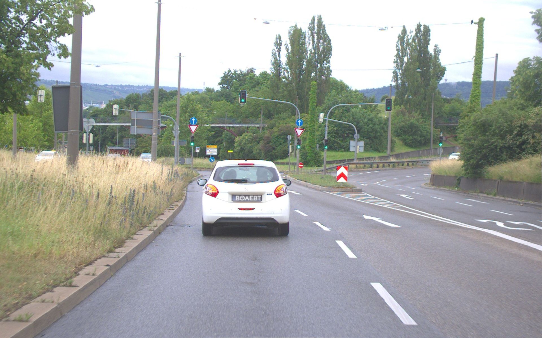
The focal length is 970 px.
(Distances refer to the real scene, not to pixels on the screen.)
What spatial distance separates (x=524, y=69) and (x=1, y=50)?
2233cm

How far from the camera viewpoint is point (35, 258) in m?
12.0

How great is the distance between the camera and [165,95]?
65.3 metres

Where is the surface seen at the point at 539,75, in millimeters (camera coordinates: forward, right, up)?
(37273, 10393, 3476)

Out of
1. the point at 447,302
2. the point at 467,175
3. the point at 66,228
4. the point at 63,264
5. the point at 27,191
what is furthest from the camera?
the point at 467,175

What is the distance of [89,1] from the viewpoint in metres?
26.1

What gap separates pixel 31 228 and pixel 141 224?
2611 millimetres

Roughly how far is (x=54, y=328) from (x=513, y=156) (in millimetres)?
47244

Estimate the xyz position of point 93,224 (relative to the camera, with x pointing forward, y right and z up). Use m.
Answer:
(14.07, -2.55, -0.85)

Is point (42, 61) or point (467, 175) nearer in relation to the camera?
point (42, 61)

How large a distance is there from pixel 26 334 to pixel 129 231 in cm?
777

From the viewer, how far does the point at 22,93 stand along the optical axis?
956 inches

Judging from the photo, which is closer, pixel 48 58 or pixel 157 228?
pixel 157 228

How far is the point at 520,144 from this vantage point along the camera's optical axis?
5338 centimetres

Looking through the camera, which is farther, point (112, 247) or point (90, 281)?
point (112, 247)

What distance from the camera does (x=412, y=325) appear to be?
29.4 ft

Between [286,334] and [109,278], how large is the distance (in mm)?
3482

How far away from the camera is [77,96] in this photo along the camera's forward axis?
3253 cm

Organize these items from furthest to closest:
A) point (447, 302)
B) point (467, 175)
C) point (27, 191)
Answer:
point (467, 175), point (27, 191), point (447, 302)

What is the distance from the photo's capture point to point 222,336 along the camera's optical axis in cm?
821

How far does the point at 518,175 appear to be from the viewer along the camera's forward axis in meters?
48.3

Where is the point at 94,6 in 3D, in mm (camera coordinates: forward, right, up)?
(26403, -4754, 4323)

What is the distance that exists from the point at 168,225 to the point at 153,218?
370 millimetres
